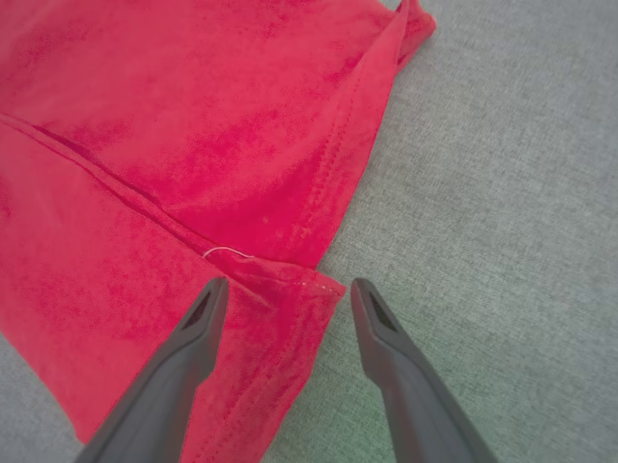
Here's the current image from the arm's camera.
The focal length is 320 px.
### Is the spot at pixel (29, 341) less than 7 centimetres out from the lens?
No.

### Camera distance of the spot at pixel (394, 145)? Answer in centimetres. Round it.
Roughly 15 centimetres.

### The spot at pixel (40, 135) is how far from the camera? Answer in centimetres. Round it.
Roughly 15 centimetres.

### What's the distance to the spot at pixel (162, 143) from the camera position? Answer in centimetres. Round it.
Roughly 14 centimetres.

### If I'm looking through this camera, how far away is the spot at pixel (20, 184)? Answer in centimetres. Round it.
Roughly 14 centimetres.

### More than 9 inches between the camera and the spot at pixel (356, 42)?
No.

